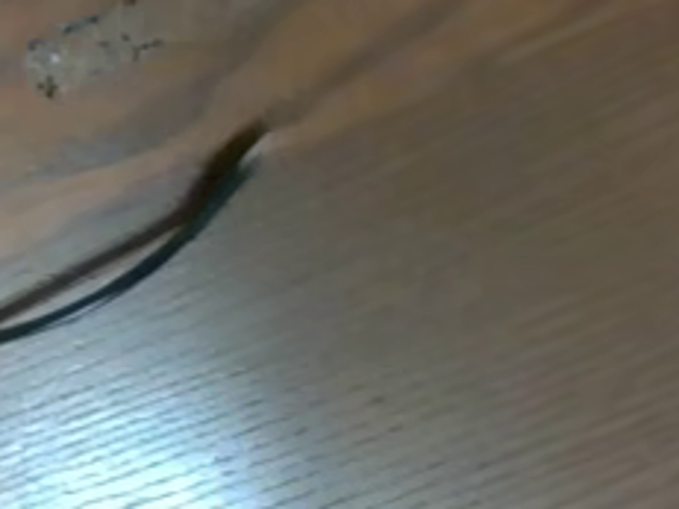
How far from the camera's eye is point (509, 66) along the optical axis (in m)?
0.275

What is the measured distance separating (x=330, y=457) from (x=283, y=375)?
0.031 m

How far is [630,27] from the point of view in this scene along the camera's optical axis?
0.279 metres

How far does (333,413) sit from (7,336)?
100 mm

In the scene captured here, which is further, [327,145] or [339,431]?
[339,431]

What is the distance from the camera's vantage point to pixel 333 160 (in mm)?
273

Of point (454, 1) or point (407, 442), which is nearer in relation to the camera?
point (454, 1)

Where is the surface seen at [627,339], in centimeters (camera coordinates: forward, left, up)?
(30.0, -8.0, -2.5)

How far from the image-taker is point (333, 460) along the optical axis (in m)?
0.293

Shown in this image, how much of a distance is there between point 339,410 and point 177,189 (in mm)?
82

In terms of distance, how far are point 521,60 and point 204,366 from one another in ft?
0.394

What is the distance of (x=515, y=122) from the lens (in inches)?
10.99

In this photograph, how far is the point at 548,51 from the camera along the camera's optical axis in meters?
0.276

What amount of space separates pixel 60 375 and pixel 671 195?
0.179 meters

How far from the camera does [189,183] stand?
26.7 centimetres

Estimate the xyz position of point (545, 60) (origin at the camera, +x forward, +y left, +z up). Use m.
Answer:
(0.277, -0.052, 0.051)

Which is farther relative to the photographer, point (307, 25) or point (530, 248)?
point (530, 248)

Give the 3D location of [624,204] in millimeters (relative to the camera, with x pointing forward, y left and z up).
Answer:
(290, -76, 13)

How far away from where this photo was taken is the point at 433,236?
11.12 inches

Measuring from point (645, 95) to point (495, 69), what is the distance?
0.134 feet

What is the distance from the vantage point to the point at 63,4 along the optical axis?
0.250 m
